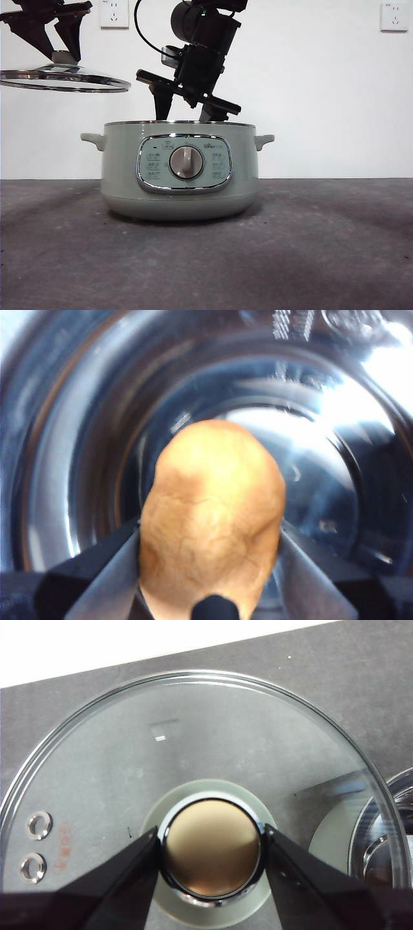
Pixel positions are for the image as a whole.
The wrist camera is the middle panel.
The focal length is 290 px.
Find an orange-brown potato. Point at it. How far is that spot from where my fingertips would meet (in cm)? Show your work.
Where the fingertips would meet: at (214, 534), depth ≈ 12.3 cm
Orange-brown potato: at (213, 510), depth ≈ 8.5 cm
Forward = object depth - fingertip depth = 8.5 - 12.3 = -3.8 cm
Right of the fingertips ≈ -0.1 cm
Down from the fingertips ≈ -1.6 cm
Total distance = sqrt(forward^2 + right^2 + down^2) = sqrt((-3.8)^2 + (-0.1)^2 + (-1.6)^2) = 4.1 cm
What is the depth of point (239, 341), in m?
0.142
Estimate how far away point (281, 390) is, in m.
0.163
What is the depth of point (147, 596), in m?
0.095
